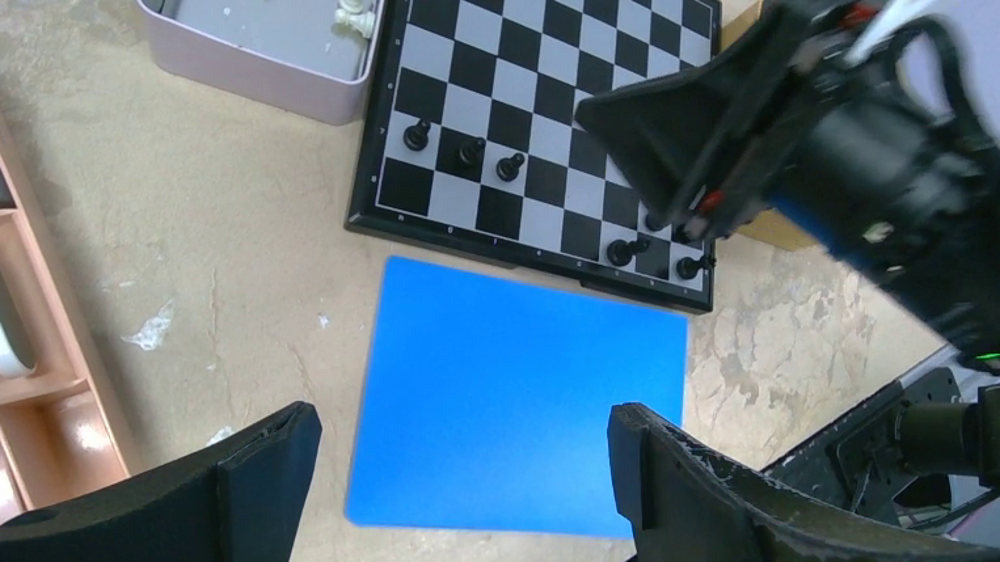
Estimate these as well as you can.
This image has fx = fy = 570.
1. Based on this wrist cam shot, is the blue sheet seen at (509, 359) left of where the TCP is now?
No.
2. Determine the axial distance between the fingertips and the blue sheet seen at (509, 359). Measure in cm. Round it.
15 centimeters.
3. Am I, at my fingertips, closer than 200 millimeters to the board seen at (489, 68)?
No.
